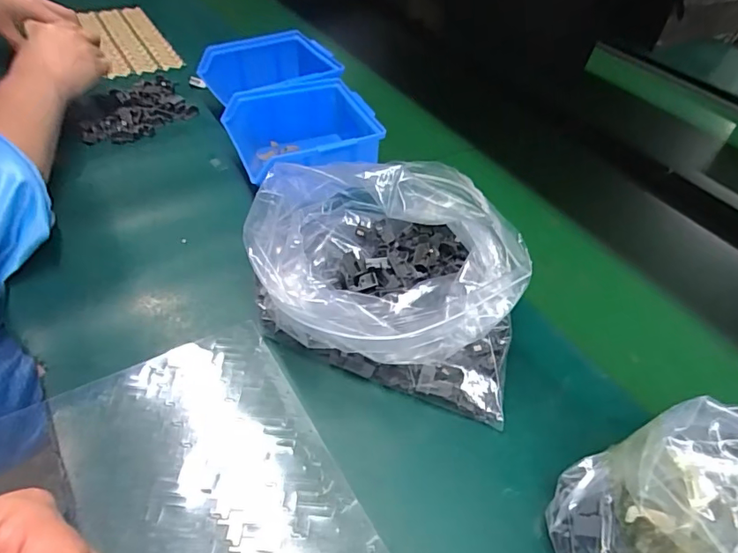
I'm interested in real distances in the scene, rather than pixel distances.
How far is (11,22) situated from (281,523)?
673 mm

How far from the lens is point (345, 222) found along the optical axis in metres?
0.41

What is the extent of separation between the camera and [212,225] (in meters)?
0.48

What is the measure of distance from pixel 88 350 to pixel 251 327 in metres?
0.11

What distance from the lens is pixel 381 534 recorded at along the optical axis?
28.6 centimetres

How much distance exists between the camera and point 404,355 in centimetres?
30.9

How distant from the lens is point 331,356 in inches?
14.30

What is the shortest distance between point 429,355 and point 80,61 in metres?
0.47

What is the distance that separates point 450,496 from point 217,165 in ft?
1.31

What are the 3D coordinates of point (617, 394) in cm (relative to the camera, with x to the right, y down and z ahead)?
(18.2, 8.7, 35.5)

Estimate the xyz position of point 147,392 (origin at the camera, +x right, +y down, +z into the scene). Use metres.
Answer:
(-0.149, 0.079, 0.344)

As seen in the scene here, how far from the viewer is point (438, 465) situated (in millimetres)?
314

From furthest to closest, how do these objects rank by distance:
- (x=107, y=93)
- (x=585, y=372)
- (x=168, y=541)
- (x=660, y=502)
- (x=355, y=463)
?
(x=107, y=93), (x=585, y=372), (x=355, y=463), (x=168, y=541), (x=660, y=502)

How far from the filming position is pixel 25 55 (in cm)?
48.9

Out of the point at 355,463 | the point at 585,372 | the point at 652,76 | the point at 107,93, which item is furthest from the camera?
the point at 652,76

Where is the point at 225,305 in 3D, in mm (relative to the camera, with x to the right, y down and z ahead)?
(-114, 23, 403)

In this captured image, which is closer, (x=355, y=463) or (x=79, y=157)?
(x=355, y=463)

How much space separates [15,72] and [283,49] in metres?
0.27

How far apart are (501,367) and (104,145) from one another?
0.47 m

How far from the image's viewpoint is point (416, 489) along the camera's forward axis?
304 mm

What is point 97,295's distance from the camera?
0.40 metres

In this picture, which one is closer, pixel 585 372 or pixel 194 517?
pixel 194 517

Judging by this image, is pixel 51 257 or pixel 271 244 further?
pixel 51 257
